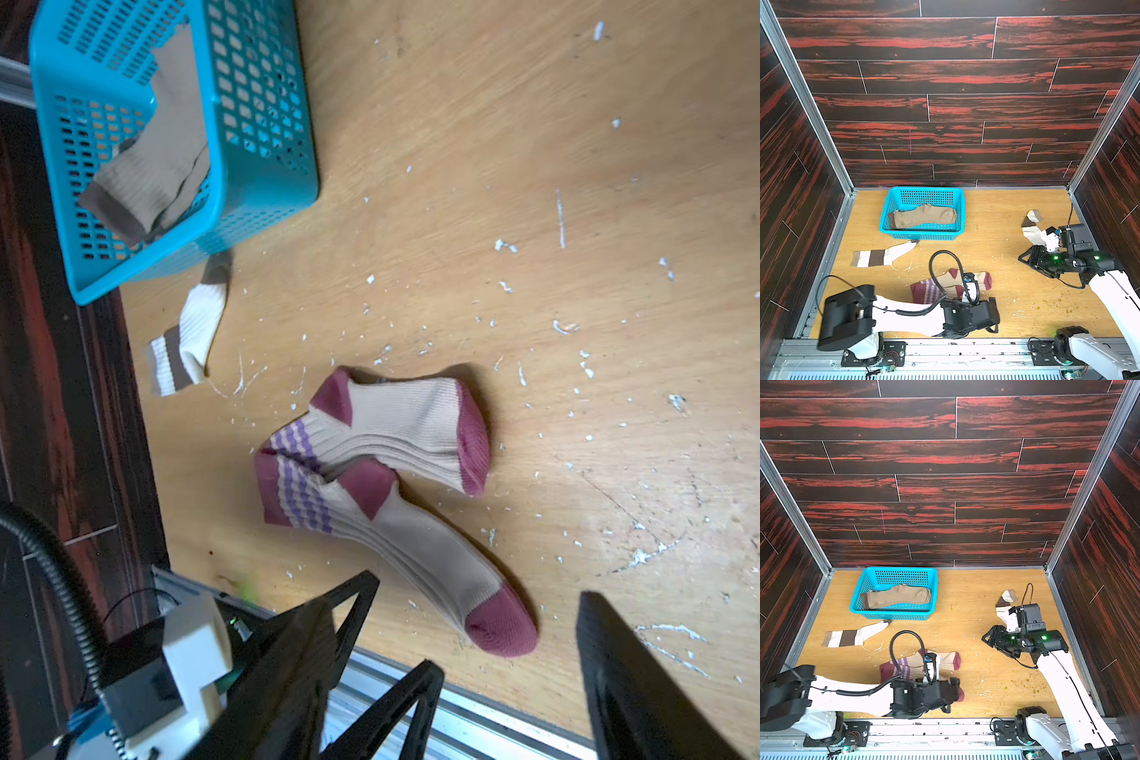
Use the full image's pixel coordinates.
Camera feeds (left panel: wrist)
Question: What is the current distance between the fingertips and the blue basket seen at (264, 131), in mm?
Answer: 322 millimeters

